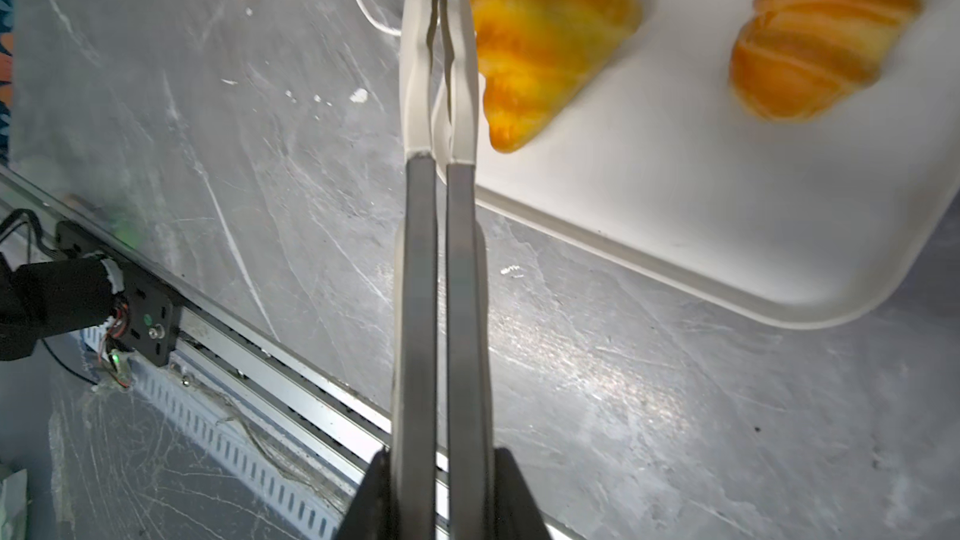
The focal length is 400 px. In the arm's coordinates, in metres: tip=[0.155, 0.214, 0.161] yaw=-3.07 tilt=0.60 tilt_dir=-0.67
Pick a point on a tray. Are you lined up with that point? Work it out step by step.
Tray: at (783, 220)
Where the gripper would land if lowered vertically: (553, 315)
Gap right in the picture ≈ 0.100 m
Gap up in the picture ≈ 0.053 m
Picture right, in the arm's axes = (cos(yaw), sin(yaw)) = (cos(-3.07), sin(-3.07)) = (-0.997, -0.072)
Picture up, in the arm's axes = (-sin(yaw), cos(yaw)) = (0.072, -0.997)
Move = gap right · picture right + gap up · picture up = 0.100 · (-0.997, -0.072) + 0.053 · (0.072, -0.997) = (-0.096, -0.060) m
Target = tip + move = (0.155, 0.214) + (-0.096, -0.060) = (0.059, 0.154) m
Length of the move = √((-0.096)² + (-0.060)²) = 0.113 m
Lined up (within 0.02 m)? 0.113 ≥ 0.02, so no
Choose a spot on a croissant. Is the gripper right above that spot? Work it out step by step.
Croissant: at (557, 12)
Where the gripper would land if lowered vertically: (553, 315)
Gap right in the picture ≈ 0.008 m
Gap up in the picture ≈ 0.135 m
Picture right, in the arm's axes = (cos(yaw), sin(yaw)) = (cos(-3.07), sin(-3.07)) = (-0.997, -0.072)
Picture up, in the arm's axes = (-sin(yaw), cos(yaw)) = (0.072, -0.997)
Move = gap right · picture right + gap up · picture up = 0.008 · (-0.997, -0.072) + 0.135 · (0.072, -0.997) = (0.002, -0.135) m
Target = tip + move = (0.155, 0.214) + (0.002, -0.135) = (0.157, 0.079) m
Length of the move = √(0.002² + (-0.135)²) = 0.135 m
Lined up (within 0.02 m)? 0.135 ≥ 0.02, so no
